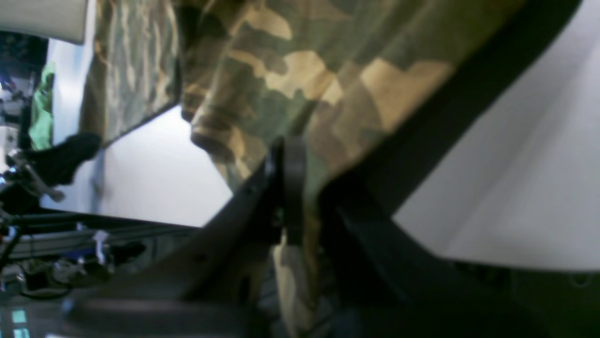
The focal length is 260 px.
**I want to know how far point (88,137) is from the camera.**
18 in

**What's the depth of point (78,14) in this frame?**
21 in

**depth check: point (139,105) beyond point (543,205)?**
yep

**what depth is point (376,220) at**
3 in

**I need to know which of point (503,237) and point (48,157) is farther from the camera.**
point (48,157)

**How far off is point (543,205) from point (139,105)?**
16 in

